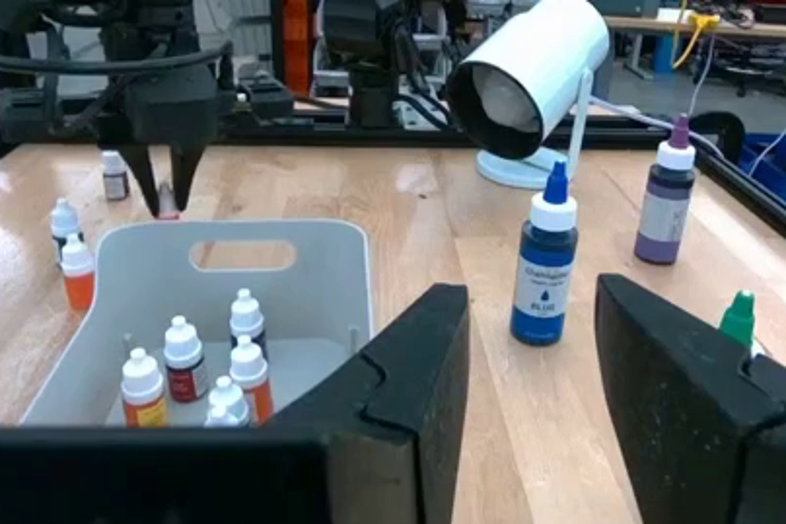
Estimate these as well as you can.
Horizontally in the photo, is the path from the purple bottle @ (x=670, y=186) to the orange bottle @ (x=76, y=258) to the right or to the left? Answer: Left
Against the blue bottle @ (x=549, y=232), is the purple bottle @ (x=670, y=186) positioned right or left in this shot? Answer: Right
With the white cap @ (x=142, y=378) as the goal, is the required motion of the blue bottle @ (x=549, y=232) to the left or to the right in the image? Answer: Left
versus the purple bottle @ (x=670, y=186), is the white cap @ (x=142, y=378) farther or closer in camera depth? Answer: Closer
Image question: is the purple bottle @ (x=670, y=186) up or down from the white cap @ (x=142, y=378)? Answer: Up
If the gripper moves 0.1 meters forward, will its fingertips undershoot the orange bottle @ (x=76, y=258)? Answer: Yes
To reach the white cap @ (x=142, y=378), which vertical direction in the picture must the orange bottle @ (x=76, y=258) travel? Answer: Down
